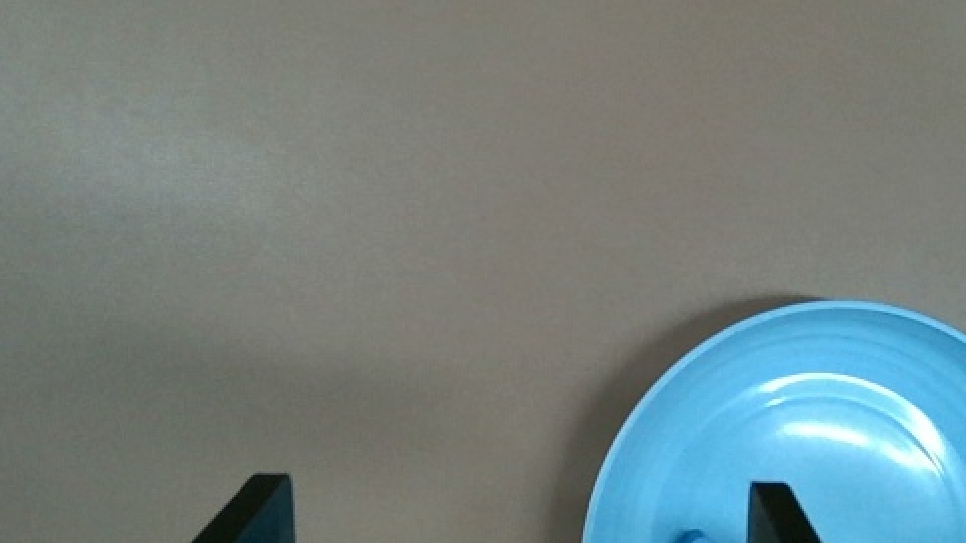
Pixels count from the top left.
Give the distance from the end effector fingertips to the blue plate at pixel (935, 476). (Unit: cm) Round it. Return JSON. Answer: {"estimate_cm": 22}
